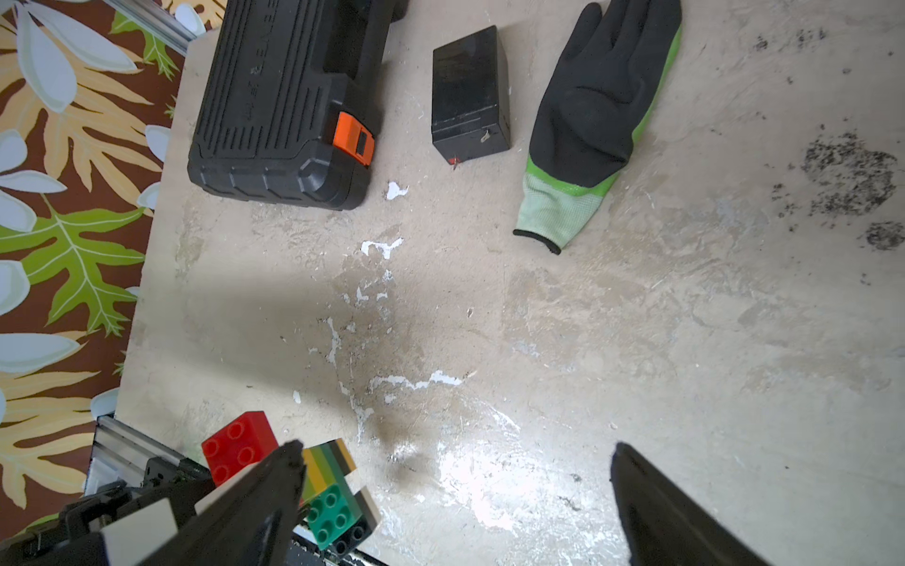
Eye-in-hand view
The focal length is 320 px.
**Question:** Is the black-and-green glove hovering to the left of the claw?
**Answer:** No

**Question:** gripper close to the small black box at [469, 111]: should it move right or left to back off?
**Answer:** left

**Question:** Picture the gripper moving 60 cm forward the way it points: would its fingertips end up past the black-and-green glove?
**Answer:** Yes

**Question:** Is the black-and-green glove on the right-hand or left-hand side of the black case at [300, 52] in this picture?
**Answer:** right

